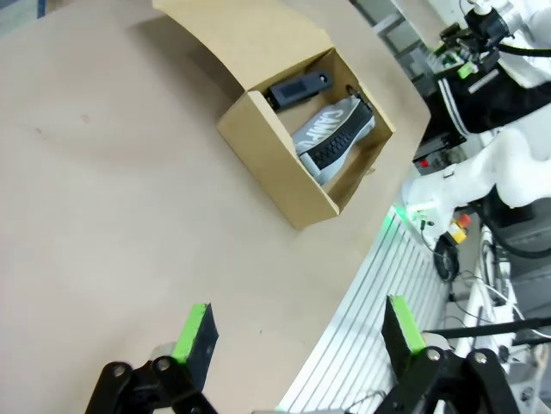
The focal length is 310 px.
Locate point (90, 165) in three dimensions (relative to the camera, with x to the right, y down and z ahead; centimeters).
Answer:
(-20.1, -5.0, 29.7)

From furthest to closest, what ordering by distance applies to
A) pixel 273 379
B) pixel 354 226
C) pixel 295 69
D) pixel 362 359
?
pixel 362 359, pixel 354 226, pixel 295 69, pixel 273 379

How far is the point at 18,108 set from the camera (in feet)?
0.831

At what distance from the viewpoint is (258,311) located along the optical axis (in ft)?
1.214

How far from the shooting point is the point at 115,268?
0.289 metres

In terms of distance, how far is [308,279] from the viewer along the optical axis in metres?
0.427

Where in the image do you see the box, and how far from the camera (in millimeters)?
(277,159), 369 millimeters

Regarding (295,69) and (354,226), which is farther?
(354,226)

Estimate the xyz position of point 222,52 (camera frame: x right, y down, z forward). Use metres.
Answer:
(-0.062, -0.187, 0.332)

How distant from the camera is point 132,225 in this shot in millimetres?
310

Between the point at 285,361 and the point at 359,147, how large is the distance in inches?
15.38

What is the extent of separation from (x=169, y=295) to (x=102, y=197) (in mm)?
127

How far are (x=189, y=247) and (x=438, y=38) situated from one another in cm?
203.8

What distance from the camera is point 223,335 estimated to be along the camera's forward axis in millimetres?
337

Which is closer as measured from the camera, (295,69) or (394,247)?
(295,69)

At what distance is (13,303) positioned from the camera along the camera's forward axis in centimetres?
21.6

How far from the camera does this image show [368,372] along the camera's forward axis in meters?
0.630

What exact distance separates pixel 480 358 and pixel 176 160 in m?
0.352
